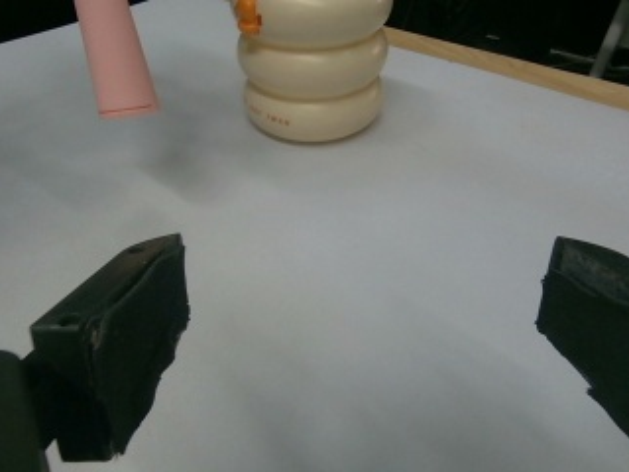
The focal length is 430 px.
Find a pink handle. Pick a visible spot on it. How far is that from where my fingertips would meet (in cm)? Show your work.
Where the fingertips would meet: pixel (353, 260), depth ≈ 11.2 cm
Pink handle: pixel (122, 81), depth ≈ 20.0 cm
Forward = object depth − fingertip depth = 20.0 − 11.2 = 8.8 cm
Right of the fingertips ≈ -10.2 cm
Down from the fingertips ≈ -7.9 cm
Straight-line distance = √(forward² + right² + down²) = √(8.8² + (-10.2)² + (-7.9)²) = 15.6 cm
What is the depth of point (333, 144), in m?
0.300
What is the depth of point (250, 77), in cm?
28.1
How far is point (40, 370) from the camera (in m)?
0.062
